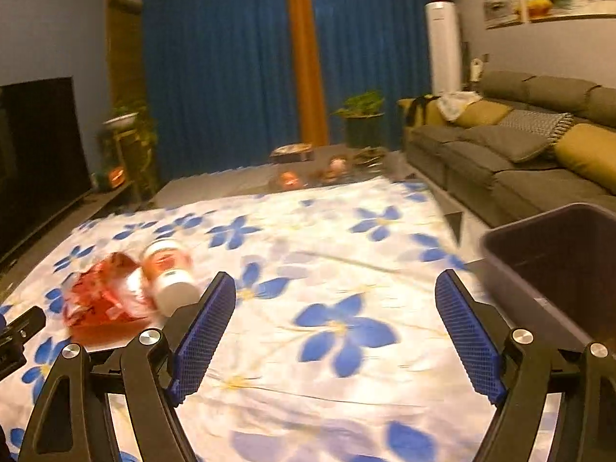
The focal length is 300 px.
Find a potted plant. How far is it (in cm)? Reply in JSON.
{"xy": [363, 118], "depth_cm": 130.1}
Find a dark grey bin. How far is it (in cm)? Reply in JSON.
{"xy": [576, 275], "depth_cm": 32.7}
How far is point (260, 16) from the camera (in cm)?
270.2
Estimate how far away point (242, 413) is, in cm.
18.6
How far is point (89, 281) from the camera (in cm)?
24.4
